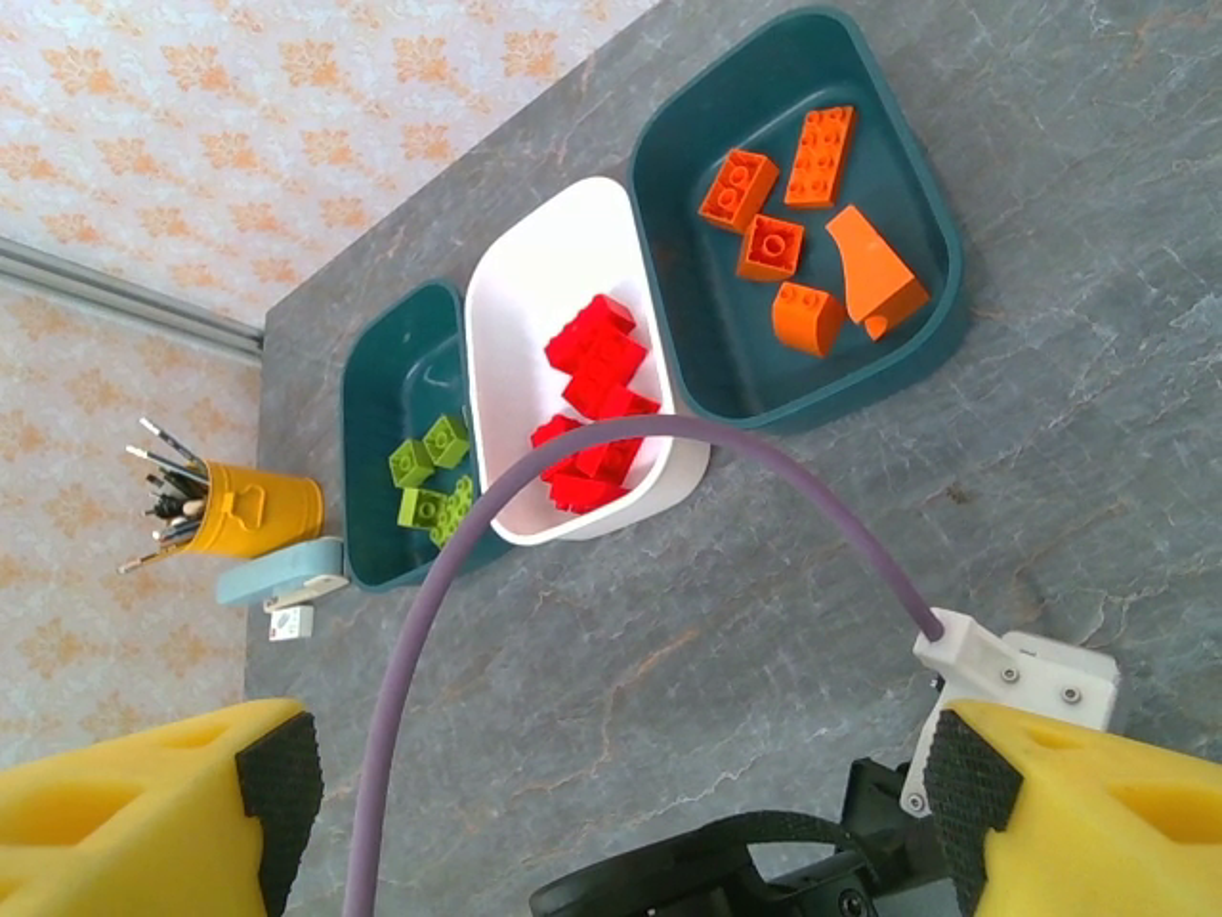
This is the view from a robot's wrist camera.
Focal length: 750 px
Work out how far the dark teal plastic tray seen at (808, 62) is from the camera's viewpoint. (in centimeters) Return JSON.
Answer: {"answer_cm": 46.5}
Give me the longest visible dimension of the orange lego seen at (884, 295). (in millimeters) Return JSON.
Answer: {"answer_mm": 69}
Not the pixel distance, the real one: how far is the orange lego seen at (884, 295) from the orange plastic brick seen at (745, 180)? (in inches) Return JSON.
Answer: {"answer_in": 5.5}
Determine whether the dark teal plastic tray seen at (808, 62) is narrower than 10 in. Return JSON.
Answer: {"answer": true}
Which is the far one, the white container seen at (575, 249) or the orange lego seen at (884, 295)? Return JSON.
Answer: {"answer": "white container"}
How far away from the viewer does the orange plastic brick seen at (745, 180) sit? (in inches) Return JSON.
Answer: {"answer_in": 19.1}
